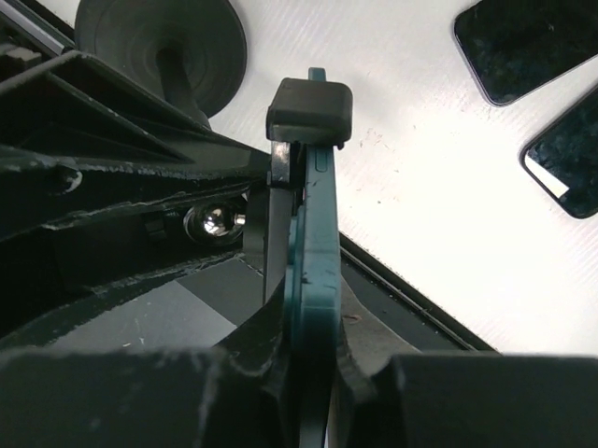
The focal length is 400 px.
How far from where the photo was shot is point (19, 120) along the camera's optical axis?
0.391 feet

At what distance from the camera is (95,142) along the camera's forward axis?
136mm

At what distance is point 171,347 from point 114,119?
1.158 feet

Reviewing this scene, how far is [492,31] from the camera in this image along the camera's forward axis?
0.26 m

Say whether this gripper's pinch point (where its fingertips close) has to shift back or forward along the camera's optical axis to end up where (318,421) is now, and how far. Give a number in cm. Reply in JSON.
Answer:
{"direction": "back", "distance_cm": 6.2}

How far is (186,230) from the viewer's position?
0.15 m

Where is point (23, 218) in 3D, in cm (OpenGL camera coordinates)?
(-6.7, 0.1, -10.1)

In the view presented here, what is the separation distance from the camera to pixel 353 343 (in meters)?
0.08

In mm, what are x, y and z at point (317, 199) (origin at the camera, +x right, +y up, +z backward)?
(5, 7, -107)

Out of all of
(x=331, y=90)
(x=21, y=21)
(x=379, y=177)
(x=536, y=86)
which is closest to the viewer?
(x=331, y=90)

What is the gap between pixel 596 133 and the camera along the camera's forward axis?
26.6cm

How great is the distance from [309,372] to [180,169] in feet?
0.28

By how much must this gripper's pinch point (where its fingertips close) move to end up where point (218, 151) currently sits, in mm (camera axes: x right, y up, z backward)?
(-38, 47, -10)

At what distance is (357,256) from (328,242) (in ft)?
0.85

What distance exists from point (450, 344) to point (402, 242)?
108 millimetres

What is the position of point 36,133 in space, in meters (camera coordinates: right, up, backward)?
(-0.079, 0.027, -0.125)

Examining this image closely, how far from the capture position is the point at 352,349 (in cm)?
7.5

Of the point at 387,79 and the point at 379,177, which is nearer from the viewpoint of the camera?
the point at 387,79

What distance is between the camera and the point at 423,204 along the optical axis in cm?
31.9

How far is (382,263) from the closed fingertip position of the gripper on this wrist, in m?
0.21

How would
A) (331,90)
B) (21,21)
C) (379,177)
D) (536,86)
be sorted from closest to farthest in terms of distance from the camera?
(331,90) → (536,86) → (379,177) → (21,21)

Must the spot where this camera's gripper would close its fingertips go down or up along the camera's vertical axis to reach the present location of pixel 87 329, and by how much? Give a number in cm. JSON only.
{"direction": "down", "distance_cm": 9.8}

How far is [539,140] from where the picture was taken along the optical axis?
0.28 meters

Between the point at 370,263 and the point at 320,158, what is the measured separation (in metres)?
0.24

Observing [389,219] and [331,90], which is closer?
[331,90]

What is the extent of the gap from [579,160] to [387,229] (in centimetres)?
14.7
